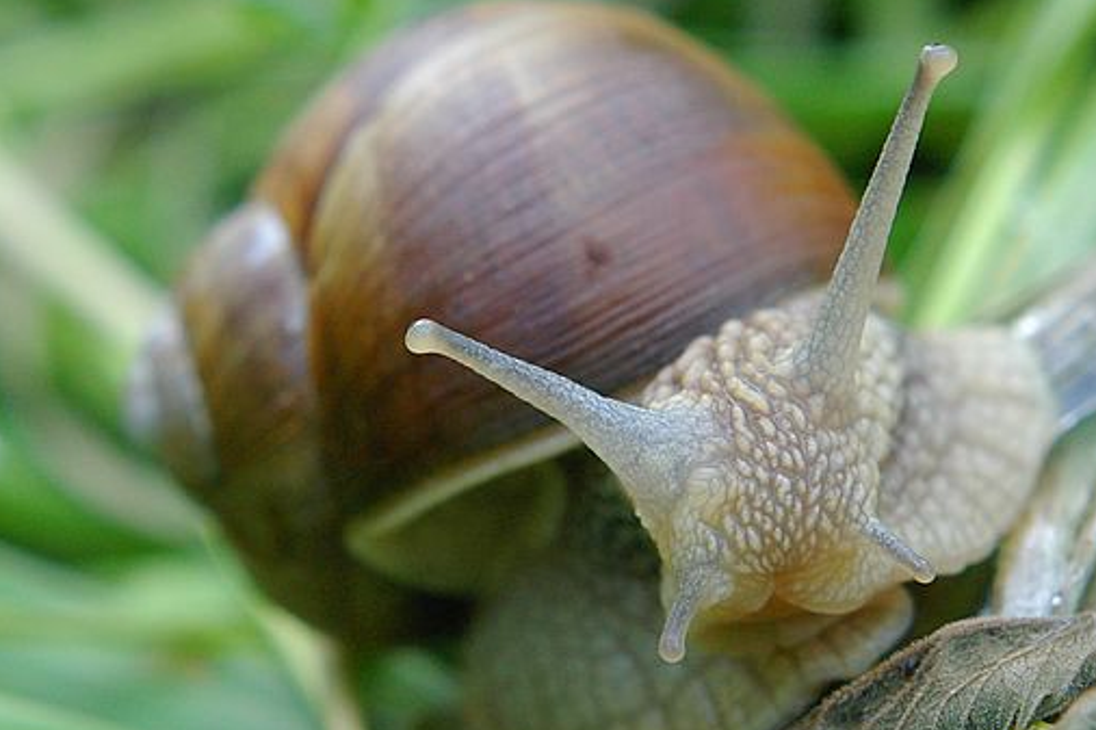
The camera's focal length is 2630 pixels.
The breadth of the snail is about 34mm.
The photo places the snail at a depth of 121mm.
